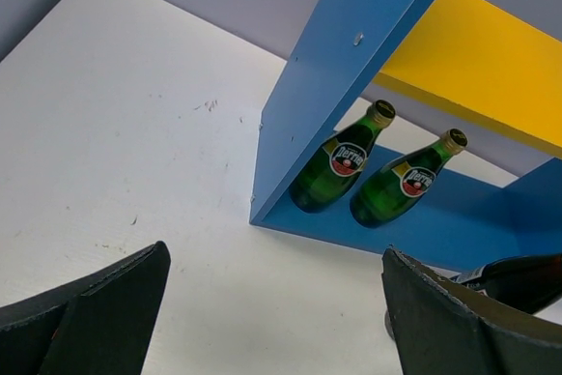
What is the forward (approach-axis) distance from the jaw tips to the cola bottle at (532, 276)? It's 9 centimeters.
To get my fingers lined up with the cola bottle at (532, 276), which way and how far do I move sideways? I'd say 23 centimeters to the right.
